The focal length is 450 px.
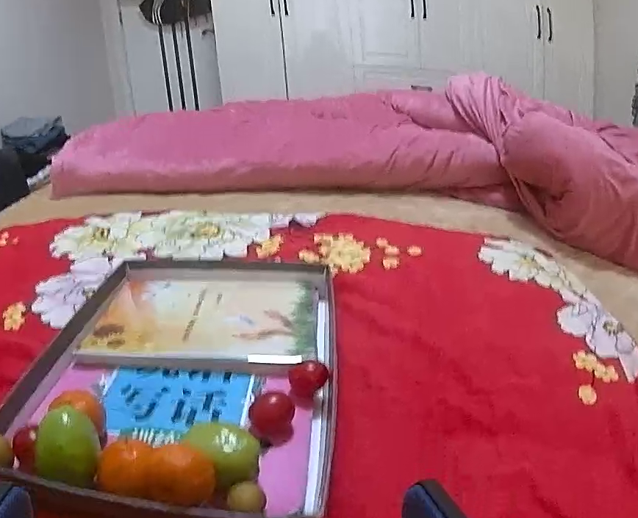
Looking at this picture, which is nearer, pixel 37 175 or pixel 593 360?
pixel 593 360

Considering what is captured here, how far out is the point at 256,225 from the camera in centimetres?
60.9

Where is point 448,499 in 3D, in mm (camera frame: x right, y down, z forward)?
(33, 54, 93)

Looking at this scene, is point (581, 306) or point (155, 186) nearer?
point (581, 306)

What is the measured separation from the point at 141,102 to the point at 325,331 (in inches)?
135.72

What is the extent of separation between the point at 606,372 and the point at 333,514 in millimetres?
272

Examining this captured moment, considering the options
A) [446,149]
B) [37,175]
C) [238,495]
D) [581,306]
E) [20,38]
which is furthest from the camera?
[20,38]

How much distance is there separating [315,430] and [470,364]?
14.7 centimetres

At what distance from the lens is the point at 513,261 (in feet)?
1.694

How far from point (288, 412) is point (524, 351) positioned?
220 millimetres

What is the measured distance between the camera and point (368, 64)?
8.360 ft

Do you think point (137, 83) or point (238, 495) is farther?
point (137, 83)

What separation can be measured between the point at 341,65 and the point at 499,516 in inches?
105.64

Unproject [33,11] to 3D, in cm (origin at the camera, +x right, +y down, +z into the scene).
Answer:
(-159.6, -167.0, 209.5)

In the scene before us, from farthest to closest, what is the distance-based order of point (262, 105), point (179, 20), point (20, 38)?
point (179, 20) → point (20, 38) → point (262, 105)

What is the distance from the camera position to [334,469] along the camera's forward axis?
25.7 cm

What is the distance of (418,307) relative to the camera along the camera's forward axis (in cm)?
43.0

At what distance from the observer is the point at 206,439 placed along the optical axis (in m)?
0.232

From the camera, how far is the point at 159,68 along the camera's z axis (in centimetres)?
315.0

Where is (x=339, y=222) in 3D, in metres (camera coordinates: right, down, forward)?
(0.029, -0.050, 0.612)

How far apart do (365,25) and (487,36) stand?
2.433 feet

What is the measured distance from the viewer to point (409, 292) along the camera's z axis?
17.87 inches

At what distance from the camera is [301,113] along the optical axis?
4.063ft
